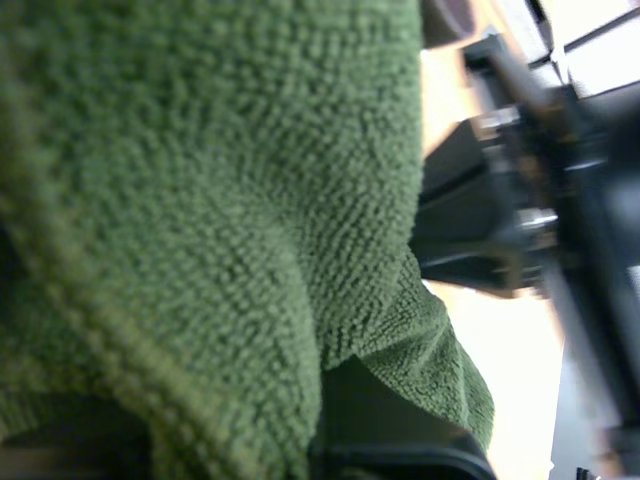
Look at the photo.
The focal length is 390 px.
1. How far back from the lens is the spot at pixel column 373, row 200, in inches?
Approximately 2.8 inches.
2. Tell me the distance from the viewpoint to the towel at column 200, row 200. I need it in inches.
I'd estimate 2.3 inches.
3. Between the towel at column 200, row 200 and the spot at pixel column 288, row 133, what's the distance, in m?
About 0.017 meters.
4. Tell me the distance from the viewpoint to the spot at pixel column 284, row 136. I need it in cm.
6.0 centimeters or so.
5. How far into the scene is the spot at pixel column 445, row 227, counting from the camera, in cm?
13.6 centimeters or so.
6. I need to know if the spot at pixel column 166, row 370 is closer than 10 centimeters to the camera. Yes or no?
Yes
